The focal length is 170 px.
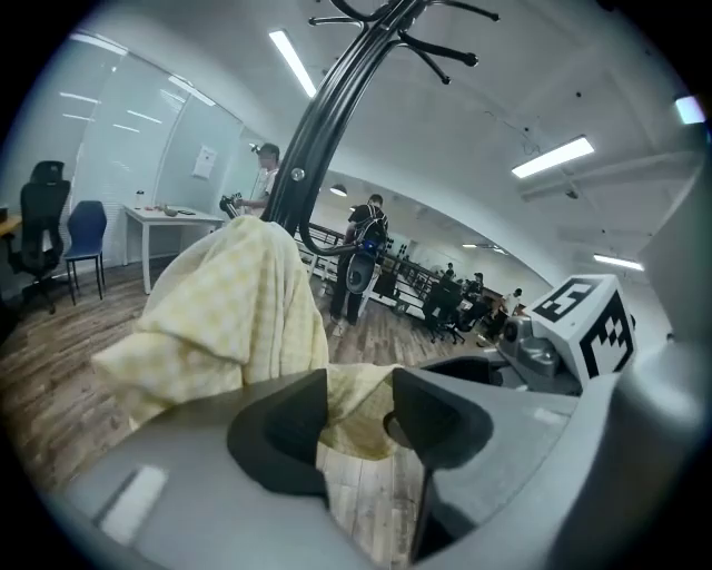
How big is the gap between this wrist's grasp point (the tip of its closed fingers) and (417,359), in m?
2.116

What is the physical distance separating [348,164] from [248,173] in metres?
1.947

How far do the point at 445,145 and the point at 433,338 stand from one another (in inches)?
138.87

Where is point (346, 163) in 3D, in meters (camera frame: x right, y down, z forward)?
(-0.205, -2.341, 2.726)

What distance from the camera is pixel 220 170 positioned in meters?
1.933

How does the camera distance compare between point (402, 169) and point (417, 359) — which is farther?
point (402, 169)

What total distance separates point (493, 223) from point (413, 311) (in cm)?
237.8

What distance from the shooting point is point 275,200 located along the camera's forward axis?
16.0 centimetres

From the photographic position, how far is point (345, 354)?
1.553m

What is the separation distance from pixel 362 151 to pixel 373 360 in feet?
11.248

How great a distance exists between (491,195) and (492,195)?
0.027m

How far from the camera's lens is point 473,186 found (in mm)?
2477

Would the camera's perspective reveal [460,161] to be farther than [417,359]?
Yes

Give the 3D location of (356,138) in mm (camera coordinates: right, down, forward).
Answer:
(-17, -2816, 2552)

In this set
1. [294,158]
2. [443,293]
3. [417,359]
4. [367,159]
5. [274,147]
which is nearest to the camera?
[294,158]

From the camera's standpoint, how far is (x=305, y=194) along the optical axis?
0.164 m

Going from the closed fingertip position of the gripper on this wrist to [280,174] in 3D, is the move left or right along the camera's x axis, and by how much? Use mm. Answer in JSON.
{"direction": "left", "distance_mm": 88}

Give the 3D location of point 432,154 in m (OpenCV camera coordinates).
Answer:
(1.369, -2.442, 2.439)

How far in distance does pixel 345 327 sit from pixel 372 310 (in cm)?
96.3

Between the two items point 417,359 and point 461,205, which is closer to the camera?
point 417,359

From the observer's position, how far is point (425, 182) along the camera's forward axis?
2.626 metres

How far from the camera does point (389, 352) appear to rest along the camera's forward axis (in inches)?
72.90

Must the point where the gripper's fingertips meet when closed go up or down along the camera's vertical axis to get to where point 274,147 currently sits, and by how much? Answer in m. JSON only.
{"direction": "up", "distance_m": 1.464}

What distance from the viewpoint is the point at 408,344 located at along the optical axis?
2.183 metres

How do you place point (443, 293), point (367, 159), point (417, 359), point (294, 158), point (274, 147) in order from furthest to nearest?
point (367, 159), point (443, 293), point (417, 359), point (274, 147), point (294, 158)

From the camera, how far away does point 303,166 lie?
0.146 meters

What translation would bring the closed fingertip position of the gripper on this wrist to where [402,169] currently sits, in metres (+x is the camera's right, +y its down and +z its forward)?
(0.806, -2.196, 2.520)
